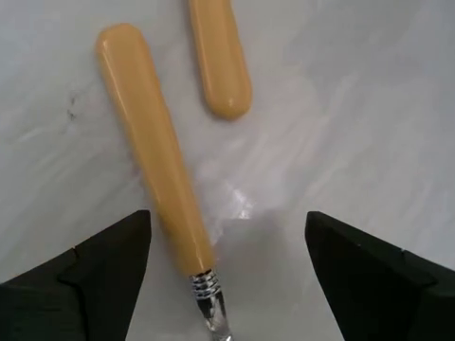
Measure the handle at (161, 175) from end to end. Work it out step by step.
Real size ≈ 9.6 cm
Edges: (114, 26), (193, 274)
Apparent size = √((193 − 114)² + (274 − 26)²) = 260 px
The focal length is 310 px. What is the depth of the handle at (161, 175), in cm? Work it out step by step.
Distance = focal length × real size / apparent size = 310 × 9.6 / 260 = 11.4 cm
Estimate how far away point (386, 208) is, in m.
0.14
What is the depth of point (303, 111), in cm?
13.9
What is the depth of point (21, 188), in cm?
11.6
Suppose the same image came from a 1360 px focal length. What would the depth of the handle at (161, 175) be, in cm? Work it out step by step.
Distance = focal length × real size / apparent size = 1360 × 9.6 / 260 = 50.2 cm
